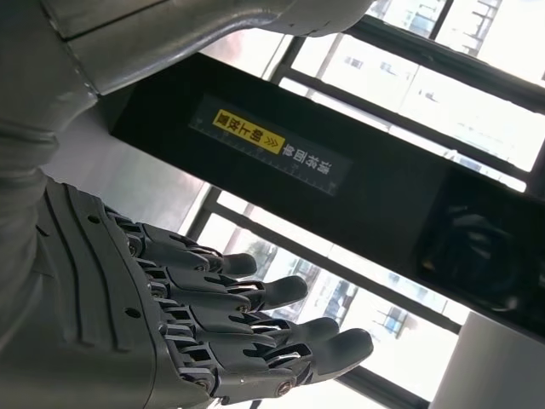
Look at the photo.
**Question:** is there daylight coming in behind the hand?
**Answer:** Yes, through the windows.

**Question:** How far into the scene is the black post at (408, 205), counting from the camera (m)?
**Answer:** 0.450

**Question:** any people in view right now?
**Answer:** No, there's nobody visible in the shot.

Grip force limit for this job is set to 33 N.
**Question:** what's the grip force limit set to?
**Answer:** 33 N

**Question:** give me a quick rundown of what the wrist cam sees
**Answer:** A grey robotic hand with jointed fingers reaches in from the left, next to a long black panel with a yellow and white label in Chinese characters. Behind it are bright, dark-framed windows with buildings outside. The view is tilted.

